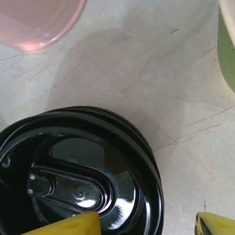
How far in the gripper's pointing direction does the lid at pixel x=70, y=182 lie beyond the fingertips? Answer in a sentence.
The fingertips would draw even with the lid at pixel x=70, y=182 after a forward move of 0.033 metres.
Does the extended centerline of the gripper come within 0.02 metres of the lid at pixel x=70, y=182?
No
